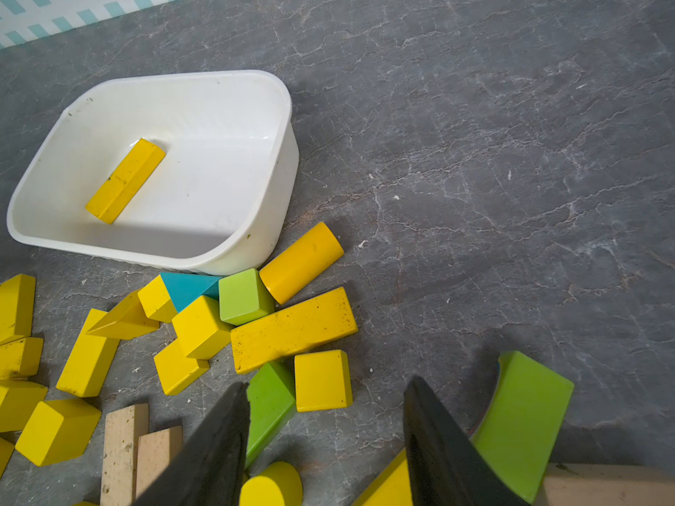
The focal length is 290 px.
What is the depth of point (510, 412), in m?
0.149
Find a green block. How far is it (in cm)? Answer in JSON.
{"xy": [269, 401], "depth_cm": 17.8}
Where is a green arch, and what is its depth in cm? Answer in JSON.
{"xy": [521, 419], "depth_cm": 14.7}
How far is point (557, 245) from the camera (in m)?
0.200
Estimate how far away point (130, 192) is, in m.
0.306
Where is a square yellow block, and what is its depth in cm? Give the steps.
Position in the image: (321, 380)
Edge pixels: (296, 383), (350, 378)
Apparent size = √((350 - 296)² + (383 - 378)²) = 54 px
True size ≈ 3.3 cm
Distance = focal length · true size / apparent size = 290 · 3.3 / 54 = 17.7 cm
